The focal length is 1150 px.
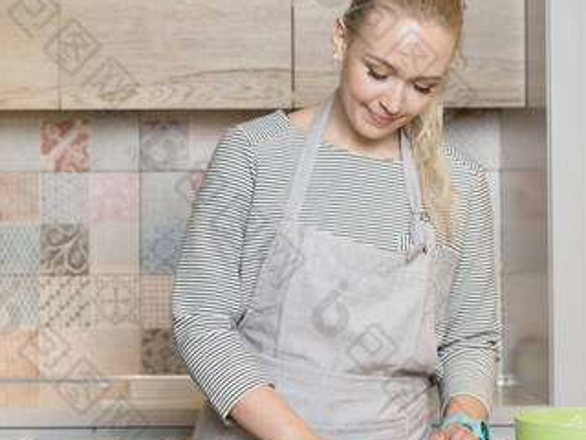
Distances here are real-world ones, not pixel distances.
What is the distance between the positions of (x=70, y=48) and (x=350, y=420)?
1.25 metres

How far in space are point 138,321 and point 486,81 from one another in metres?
1.05

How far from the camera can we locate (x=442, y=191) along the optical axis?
1728 millimetres

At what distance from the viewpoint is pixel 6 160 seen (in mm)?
2912

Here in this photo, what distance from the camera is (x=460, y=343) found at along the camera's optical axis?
1.75m

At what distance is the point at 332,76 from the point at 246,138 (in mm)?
952

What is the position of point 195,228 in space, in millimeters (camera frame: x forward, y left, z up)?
(1642, 140, -12)

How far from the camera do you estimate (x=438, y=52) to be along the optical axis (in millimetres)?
1585

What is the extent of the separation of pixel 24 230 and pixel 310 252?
1.44 metres

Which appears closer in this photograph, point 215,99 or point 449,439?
point 449,439

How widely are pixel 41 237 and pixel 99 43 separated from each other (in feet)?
1.99

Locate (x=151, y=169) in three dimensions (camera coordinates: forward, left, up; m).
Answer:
(2.93, 0.36, 0.13)

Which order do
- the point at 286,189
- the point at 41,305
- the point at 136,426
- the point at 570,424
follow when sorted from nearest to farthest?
the point at 570,424 < the point at 286,189 < the point at 136,426 < the point at 41,305

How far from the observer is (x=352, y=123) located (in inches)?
65.7

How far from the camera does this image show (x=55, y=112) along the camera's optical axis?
9.10 feet

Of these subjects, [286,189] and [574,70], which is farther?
[574,70]

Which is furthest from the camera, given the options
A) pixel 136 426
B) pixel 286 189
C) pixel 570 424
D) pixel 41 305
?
pixel 41 305

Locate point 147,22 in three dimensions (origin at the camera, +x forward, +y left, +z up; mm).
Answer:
(2575, 328, 444)

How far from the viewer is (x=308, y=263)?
166 cm

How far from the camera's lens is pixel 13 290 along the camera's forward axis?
115 inches

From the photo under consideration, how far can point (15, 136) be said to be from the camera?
9.55 feet

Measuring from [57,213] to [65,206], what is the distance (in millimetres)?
27

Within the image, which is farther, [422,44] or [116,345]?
[116,345]
